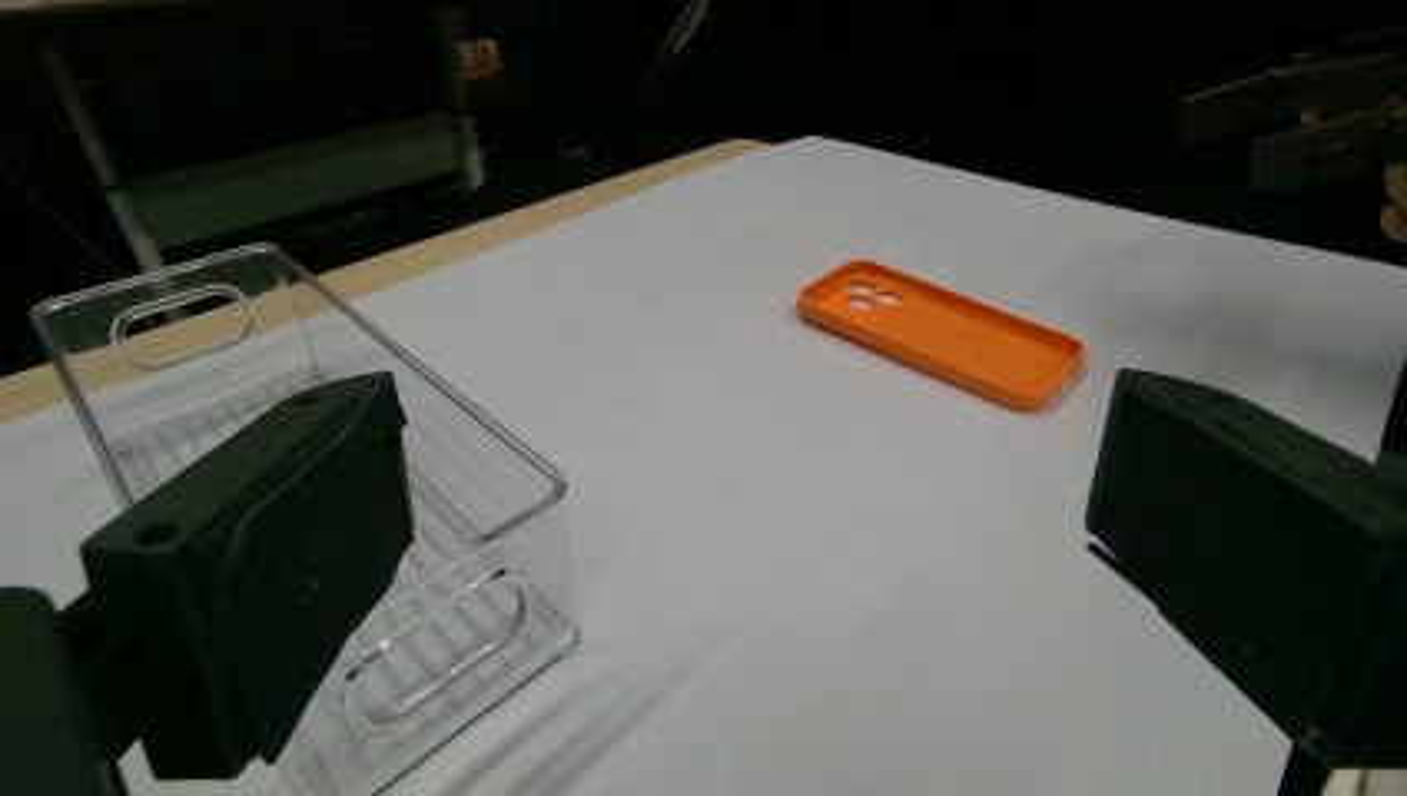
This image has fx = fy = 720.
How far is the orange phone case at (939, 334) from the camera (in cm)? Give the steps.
Actual size ~ 15.9 cm
Edge pixels: (810, 285), (1071, 384)
Apparent size = sqrt((1071 - 810)**2 + (384 - 285)**2) = 279 px
Depth = focal length * actual size / apparent size = 720 * 15.9 / 279 = 41.0 cm
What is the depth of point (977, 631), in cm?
25.8
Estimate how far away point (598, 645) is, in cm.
25.4
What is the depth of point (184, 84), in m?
1.47
